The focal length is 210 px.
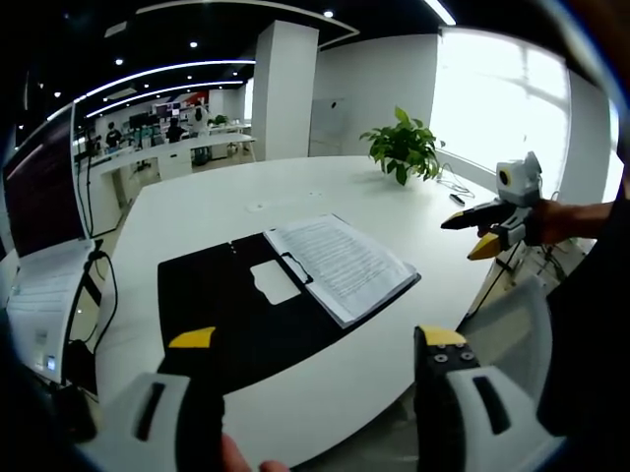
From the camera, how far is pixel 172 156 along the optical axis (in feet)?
5.612

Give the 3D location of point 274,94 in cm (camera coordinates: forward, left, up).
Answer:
(229.6, 58.6, 191.1)

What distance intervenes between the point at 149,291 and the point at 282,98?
289.8cm

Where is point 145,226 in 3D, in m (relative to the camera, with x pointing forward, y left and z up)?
(0.482, 0.537, 0.029)

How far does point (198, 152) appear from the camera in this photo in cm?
375.8

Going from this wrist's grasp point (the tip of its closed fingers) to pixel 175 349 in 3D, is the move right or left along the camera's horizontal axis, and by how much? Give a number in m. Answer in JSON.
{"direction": "left", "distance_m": 0.068}

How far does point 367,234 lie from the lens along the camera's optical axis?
1.750ft

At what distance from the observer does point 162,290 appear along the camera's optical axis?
0.307 meters

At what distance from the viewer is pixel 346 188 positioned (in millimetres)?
828

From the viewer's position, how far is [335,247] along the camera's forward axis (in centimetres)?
45.9

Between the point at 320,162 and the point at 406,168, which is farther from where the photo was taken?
the point at 320,162

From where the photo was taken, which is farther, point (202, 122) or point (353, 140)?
point (202, 122)

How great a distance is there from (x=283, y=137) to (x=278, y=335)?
297.6 cm

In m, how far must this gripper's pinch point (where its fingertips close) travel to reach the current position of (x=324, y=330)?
0.196

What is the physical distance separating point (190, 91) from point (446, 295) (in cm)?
816.2

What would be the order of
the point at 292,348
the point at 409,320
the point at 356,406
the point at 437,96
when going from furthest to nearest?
the point at 437,96
the point at 409,320
the point at 292,348
the point at 356,406

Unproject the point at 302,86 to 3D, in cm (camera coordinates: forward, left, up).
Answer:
(241.2, 21.2, 215.6)

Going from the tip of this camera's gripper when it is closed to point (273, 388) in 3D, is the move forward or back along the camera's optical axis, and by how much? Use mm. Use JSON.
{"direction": "forward", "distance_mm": 91}

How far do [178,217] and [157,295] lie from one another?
1.052 ft

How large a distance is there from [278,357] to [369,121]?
315.9 cm

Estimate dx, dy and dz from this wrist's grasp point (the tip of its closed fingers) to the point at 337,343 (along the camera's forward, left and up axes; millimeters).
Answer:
(158, -25, -99)

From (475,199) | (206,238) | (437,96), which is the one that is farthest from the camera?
(437,96)

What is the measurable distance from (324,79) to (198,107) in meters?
2.610

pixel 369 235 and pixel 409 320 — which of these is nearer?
pixel 409 320

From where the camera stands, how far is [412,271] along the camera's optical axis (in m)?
0.392

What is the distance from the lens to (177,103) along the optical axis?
3229 millimetres

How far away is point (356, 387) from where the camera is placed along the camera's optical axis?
0.705 ft
